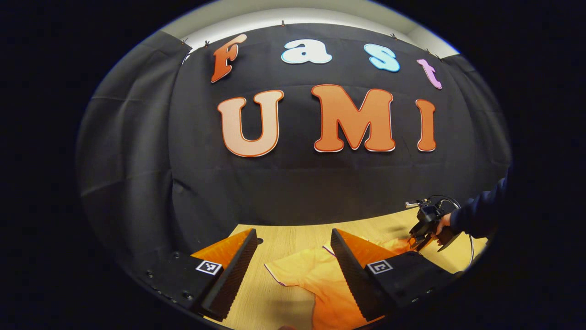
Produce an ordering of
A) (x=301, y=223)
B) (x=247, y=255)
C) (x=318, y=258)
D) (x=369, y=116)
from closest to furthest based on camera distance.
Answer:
(x=247, y=255), (x=318, y=258), (x=369, y=116), (x=301, y=223)

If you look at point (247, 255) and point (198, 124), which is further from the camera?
point (198, 124)

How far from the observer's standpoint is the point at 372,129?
0.560m

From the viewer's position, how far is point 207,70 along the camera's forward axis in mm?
547

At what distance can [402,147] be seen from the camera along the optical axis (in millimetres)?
566

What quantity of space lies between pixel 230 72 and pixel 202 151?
0.492 metres

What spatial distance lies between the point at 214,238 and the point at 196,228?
0.417ft

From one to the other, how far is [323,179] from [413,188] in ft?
1.763

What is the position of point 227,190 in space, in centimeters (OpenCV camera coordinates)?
(-33.0, 12.4, 67.7)

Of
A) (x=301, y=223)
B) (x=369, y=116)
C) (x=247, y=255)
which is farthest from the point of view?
(x=301, y=223)

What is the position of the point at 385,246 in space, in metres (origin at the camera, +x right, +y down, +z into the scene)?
(0.346, 0.329, 0.391)

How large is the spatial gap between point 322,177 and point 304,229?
0.306 meters

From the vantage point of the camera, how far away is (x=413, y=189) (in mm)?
605

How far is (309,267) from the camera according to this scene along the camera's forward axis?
384 millimetres

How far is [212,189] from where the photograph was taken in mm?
665

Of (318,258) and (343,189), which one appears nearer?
(318,258)

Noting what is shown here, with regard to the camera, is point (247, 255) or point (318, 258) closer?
point (247, 255)

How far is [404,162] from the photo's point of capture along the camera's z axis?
580 millimetres

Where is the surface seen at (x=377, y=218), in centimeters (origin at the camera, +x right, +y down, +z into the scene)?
(44.1, 29.7, 63.1)

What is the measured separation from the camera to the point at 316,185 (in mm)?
649

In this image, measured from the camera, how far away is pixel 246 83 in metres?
0.562

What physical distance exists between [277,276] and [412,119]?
95.8cm

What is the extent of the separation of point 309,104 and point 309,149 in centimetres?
22.1
